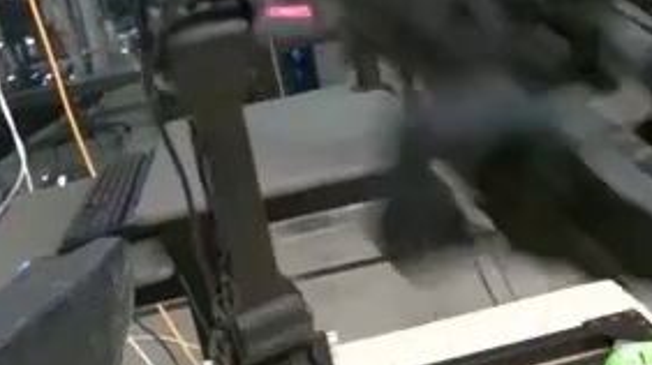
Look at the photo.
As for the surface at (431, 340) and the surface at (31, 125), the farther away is the surface at (31, 125).
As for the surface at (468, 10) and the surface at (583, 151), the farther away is the surface at (468, 10).
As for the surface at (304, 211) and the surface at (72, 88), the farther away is the surface at (72, 88).
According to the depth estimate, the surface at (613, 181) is 235 mm from the camera.
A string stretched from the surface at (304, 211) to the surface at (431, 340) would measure 292 mm.
